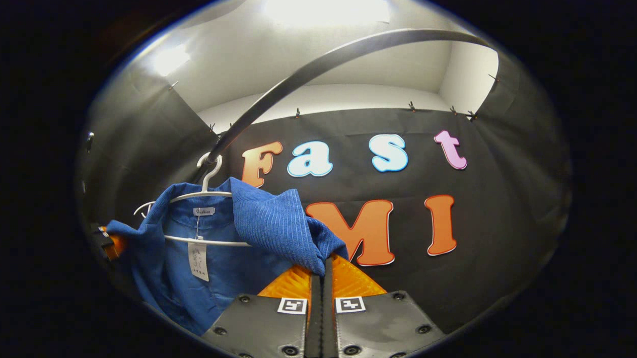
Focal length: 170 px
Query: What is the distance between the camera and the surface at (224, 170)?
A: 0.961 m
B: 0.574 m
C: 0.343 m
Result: A
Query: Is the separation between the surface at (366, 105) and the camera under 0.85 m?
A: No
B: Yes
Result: A
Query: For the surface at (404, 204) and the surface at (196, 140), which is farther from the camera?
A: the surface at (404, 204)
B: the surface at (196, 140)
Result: B
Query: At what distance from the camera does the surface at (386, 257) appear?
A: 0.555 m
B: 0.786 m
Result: A
